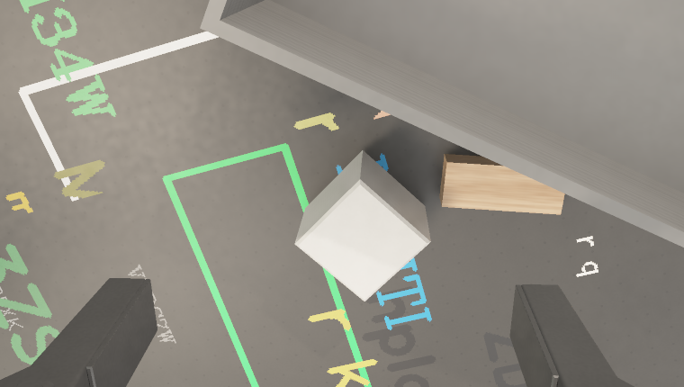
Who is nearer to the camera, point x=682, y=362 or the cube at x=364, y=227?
cube at x=364, y=227
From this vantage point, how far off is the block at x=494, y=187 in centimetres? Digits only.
22.7
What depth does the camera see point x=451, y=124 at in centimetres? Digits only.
15.9
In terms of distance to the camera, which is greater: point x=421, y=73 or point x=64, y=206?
point x=64, y=206
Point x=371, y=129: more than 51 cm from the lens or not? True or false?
False.
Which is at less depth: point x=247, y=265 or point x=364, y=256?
point x=364, y=256
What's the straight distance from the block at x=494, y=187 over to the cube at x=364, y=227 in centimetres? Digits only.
5.4
